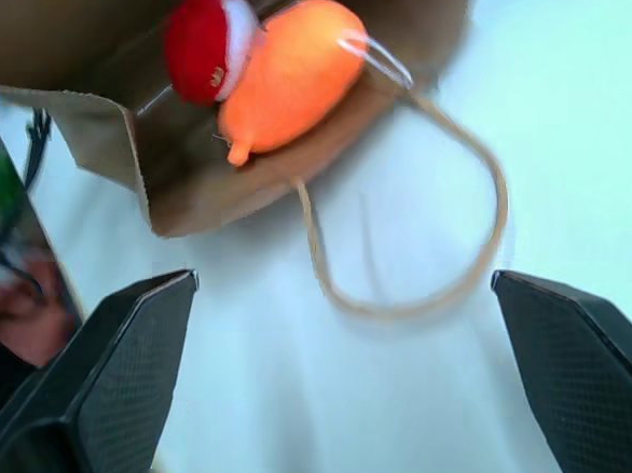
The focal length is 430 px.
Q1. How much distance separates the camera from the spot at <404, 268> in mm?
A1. 169 mm

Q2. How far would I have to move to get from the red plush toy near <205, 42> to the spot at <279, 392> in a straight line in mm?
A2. 156 mm

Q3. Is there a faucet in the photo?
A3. No, there is no faucet in the photo.

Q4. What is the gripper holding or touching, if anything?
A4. Nothing

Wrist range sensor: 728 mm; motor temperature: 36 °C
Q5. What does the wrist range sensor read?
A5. The wrist range sensor reads 728 mm.

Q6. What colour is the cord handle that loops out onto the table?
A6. Tan

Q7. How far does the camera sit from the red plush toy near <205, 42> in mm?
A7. 192 mm

